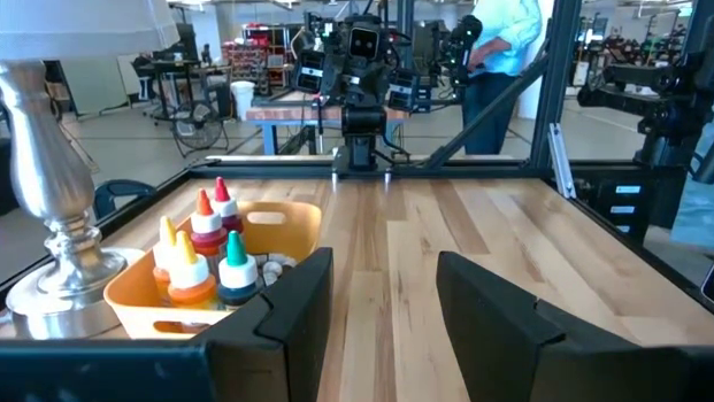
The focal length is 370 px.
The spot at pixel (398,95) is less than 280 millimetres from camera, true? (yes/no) no
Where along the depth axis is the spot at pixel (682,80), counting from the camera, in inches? 27.3 inches
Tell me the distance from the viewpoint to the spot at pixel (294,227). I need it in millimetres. 448 millimetres
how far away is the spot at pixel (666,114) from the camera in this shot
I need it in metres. 0.734 metres
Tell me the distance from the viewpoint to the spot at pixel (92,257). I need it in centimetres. 38.2 centimetres
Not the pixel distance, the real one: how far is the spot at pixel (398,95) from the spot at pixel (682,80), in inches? 22.1 inches
